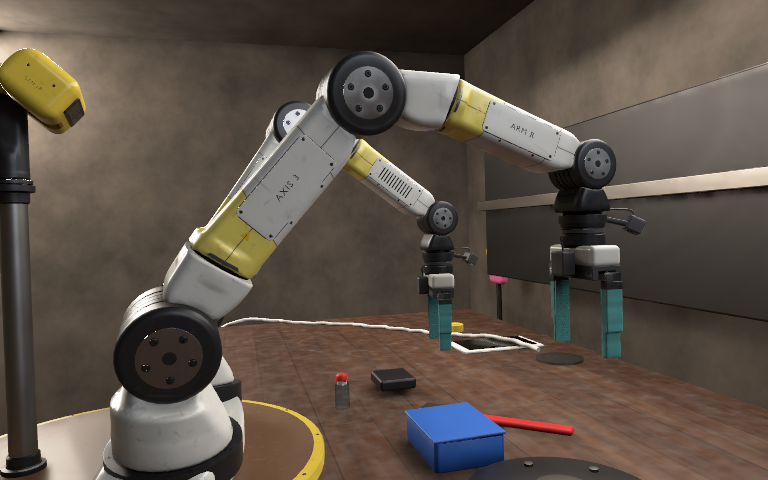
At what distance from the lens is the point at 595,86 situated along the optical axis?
2.554m

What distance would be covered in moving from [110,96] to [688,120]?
317.1 centimetres

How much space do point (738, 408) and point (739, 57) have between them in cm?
117.8

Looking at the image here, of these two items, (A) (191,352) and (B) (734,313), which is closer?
(A) (191,352)

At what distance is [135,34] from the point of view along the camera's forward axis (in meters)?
3.371

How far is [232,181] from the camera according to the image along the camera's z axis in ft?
11.770

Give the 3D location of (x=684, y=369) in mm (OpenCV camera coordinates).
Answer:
(1140, 491, 2099)

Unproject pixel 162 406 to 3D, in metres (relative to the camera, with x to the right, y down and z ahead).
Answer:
(-0.262, 0.197, 0.654)

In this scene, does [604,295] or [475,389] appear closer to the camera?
[604,295]

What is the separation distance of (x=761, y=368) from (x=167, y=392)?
1.877 m

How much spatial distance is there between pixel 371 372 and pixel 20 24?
119.92 inches

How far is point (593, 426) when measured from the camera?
3.973 ft

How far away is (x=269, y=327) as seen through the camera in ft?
8.453

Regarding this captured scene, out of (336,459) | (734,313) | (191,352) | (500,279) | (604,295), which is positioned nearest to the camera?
(191,352)

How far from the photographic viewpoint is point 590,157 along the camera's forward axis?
0.786 metres

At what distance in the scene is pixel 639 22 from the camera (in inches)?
89.17

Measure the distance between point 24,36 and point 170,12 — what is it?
0.976 m

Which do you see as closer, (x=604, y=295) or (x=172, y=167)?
(x=604, y=295)

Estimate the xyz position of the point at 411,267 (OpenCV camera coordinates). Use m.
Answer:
(0.194, 0.194, 3.906)

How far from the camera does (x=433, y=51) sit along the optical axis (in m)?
3.876

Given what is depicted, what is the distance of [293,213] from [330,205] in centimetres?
309.0

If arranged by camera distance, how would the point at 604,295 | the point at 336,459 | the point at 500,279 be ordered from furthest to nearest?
1. the point at 500,279
2. the point at 336,459
3. the point at 604,295

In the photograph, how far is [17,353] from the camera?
0.774 meters
